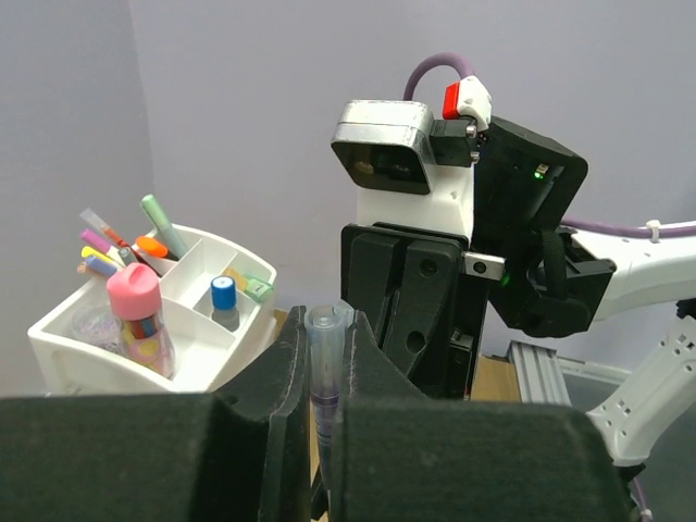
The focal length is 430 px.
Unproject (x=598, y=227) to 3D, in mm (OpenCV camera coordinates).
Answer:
(201, -31, 343)

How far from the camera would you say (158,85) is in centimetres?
70.3

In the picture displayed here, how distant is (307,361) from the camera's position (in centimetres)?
10.0

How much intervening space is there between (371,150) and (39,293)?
2.012ft

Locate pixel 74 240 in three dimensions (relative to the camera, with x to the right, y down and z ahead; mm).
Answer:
(-417, -38, 636)

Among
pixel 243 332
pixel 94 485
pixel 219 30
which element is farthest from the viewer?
pixel 219 30

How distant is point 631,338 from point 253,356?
0.713 meters

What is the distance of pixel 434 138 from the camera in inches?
7.05

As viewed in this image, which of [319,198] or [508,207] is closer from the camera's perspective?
[508,207]

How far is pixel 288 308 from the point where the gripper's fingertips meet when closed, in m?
0.779

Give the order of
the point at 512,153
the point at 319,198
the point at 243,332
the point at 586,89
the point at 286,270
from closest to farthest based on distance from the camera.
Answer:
the point at 512,153
the point at 243,332
the point at 586,89
the point at 319,198
the point at 286,270

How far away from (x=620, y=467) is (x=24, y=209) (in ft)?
2.637

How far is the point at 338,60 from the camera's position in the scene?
637 mm

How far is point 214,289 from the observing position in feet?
1.568

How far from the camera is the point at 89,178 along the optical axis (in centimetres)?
63.9

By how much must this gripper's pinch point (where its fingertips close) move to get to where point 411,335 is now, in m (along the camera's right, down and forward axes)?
(0.033, 0.012, 0.040)

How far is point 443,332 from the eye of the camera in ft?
0.652

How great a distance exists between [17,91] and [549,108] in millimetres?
699

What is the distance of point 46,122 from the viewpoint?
0.545m

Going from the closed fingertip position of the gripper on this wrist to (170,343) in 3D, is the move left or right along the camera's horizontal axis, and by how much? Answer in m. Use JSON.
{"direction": "left", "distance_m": 0.177}

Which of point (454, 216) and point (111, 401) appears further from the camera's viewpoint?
point (454, 216)

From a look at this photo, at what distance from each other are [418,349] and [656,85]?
2.054ft

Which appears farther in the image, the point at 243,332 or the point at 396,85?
the point at 396,85

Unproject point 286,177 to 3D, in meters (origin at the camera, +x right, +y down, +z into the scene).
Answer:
(-0.114, -0.157, 0.756)

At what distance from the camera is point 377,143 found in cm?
17.5

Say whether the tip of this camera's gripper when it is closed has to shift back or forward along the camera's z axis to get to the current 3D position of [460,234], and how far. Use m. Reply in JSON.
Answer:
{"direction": "forward", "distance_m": 0.053}

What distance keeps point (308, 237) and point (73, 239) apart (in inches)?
15.02
